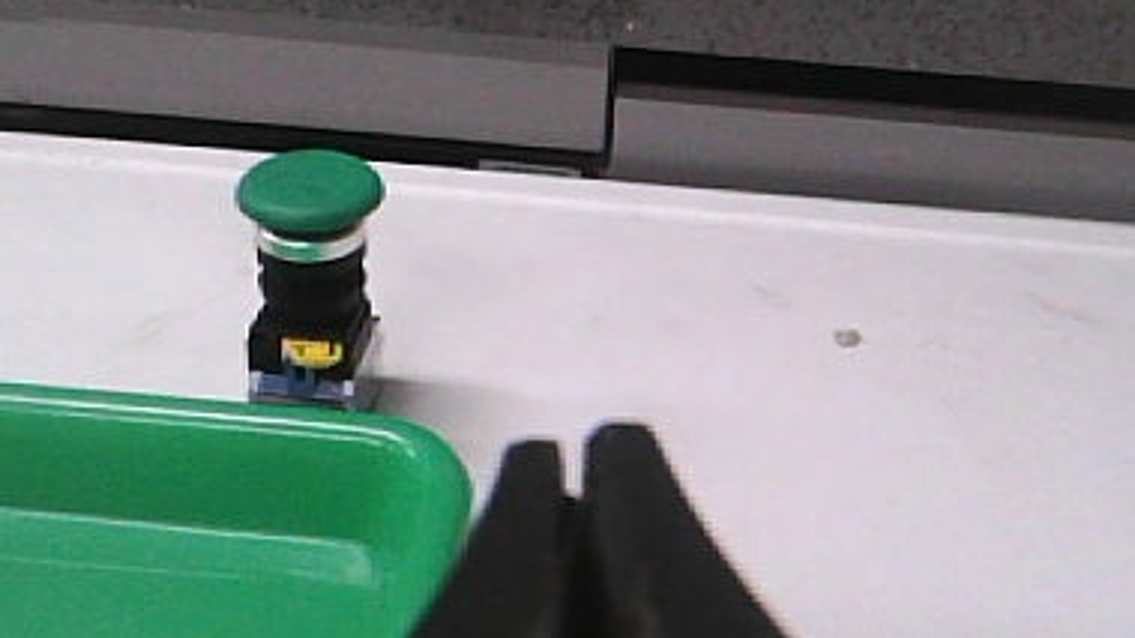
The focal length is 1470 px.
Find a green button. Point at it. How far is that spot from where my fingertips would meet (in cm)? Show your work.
Where the fingertips would meet: pixel (603, 546), depth ≈ 11.7 cm
Green button: pixel (306, 193), depth ≈ 38.1 cm
Ahead = object depth - fingertip depth = 38.1 - 11.7 = 26.4 cm
Right of the fingertips ≈ -7.0 cm
Down from the fingertips ≈ -1.9 cm
Straight-line distance = sqrt(ahead^2 + right^2 + down^2) = sqrt(26.4^2 + (-7.0)^2 + (-1.9)^2) = 27.4 cm
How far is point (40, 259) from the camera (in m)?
0.489
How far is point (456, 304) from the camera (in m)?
0.476
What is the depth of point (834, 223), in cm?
53.4
